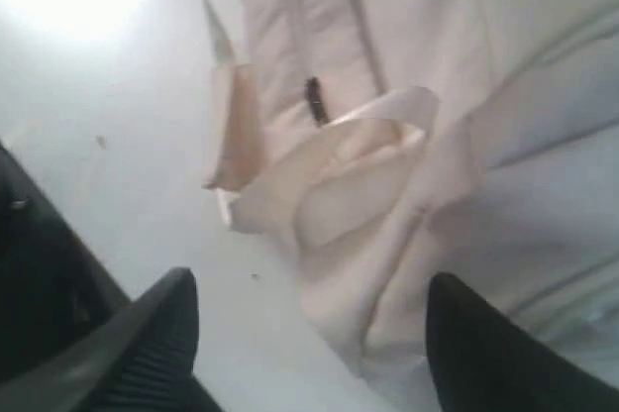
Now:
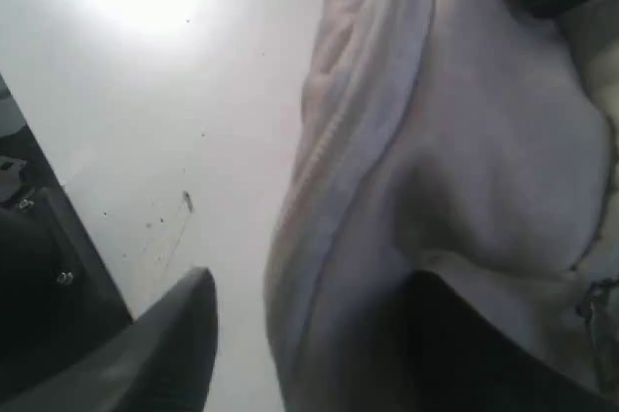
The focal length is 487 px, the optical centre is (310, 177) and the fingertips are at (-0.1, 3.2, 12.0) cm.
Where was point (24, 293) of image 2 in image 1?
out of view
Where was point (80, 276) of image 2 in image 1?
[28, 203]
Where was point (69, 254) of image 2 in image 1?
[18, 190]
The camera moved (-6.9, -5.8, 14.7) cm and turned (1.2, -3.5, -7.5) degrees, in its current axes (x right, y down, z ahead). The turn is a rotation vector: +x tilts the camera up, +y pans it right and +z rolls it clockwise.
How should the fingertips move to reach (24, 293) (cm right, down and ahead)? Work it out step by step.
Match in image 1: out of view, so can't triangulate
Depth ≈ 28.0 cm
Right of the camera ≈ -16.3 cm
Down from the camera ≈ 6.6 cm
From the fingertips = (right, down, depth) − fingertips = (-16.3, 6.6, 28.0) − (-0.1, 3.2, 12.0) = (-16.2, 3.4, 16.0) cm
Between the fingers? no
